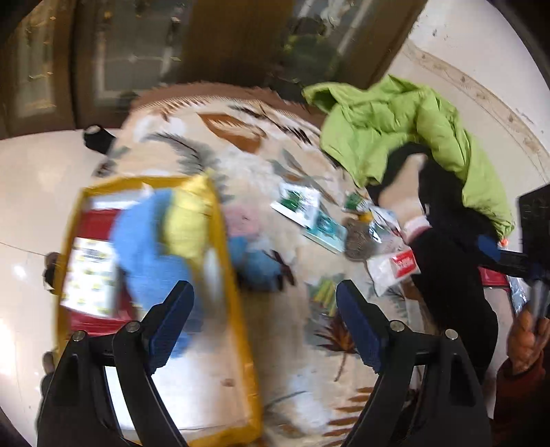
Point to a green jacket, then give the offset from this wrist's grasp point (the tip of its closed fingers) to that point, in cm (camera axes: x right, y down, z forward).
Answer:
[413, 131], offset (41.3, -29.9, 31.1)

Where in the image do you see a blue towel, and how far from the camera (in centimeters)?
[144, 248], 15.2 centimeters

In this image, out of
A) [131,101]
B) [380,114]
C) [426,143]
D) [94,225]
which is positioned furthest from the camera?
[131,101]

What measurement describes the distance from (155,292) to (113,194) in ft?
0.512

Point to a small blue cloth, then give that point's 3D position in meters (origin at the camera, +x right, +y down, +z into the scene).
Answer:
(256,265), at (-0.010, 0.044, 0.231)

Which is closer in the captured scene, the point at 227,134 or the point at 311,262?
the point at 311,262

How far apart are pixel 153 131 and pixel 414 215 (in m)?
0.559

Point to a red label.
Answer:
(395, 268)

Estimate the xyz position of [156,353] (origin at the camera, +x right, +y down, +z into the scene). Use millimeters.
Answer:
(-41, 48, 61)

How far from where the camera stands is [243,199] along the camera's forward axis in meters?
0.304

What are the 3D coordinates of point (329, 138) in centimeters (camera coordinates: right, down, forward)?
(15.7, -21.5, 47.2)

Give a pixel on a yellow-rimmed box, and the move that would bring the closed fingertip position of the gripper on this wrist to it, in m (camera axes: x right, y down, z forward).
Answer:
[246,361], offset (-0.016, 0.080, 0.022)

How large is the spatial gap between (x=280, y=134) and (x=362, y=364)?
18.25 inches

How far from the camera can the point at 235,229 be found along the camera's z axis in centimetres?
24.9

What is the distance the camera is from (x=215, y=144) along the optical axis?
0.343 metres

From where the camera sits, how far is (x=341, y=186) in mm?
419

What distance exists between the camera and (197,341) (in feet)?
0.601

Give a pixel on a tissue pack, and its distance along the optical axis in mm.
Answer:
(89, 272), 136 mm

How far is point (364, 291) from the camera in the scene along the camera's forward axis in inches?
11.81

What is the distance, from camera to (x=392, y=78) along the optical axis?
1.395ft

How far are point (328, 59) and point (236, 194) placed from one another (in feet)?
3.108

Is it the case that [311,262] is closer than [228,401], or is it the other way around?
[228,401]

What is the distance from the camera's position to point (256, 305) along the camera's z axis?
23.0cm
